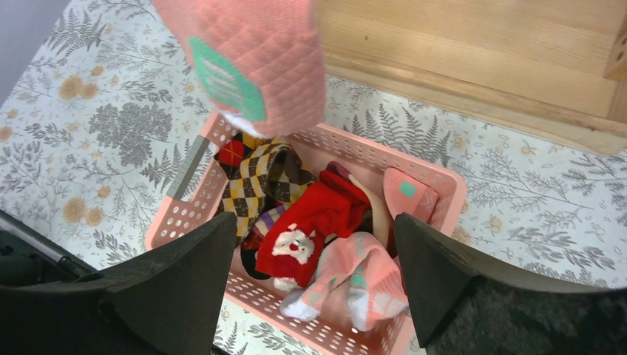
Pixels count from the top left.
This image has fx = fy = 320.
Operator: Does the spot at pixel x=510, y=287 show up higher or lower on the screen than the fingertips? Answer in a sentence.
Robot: In the image, the spot at pixel x=510, y=287 appears lower than the fingertips.
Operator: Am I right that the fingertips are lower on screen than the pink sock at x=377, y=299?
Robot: No.
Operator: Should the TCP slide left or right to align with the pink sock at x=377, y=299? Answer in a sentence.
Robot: Horizontally, the pink sock at x=377, y=299 is offset from the gripper to the right.
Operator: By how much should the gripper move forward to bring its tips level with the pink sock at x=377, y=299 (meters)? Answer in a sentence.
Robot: The forward distance from the fingertips along the approach axis to the pink sock at x=377, y=299 is 0.028 meters.
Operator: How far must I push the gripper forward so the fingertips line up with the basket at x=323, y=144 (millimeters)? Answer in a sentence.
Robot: The forward distance from the fingertips along the approach axis to the basket at x=323, y=144 is 210 millimeters.
